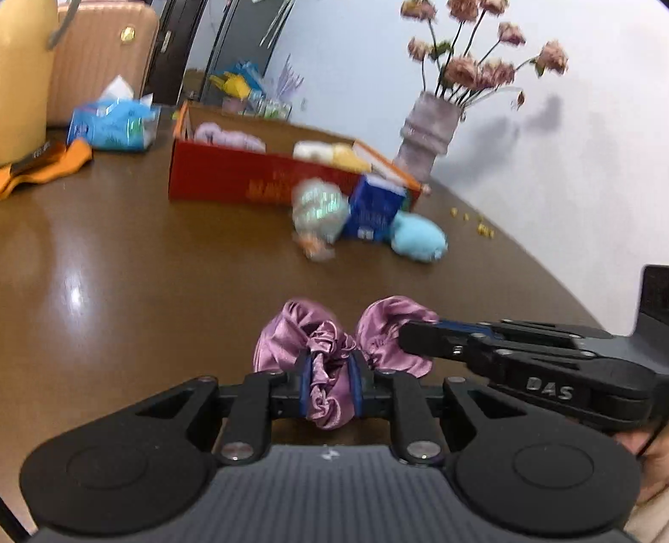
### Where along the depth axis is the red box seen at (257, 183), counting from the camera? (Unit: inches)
Approximately 13.2 in.

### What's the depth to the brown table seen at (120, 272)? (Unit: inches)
Its depth is about 7.8 in.

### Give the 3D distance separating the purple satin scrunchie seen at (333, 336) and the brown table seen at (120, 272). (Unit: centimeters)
They're about 16.9 cm apart.

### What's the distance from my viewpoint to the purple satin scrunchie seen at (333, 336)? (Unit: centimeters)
15.2 cm from the camera.

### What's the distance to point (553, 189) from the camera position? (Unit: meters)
About 0.652 m.

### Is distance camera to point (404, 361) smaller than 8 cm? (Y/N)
N.

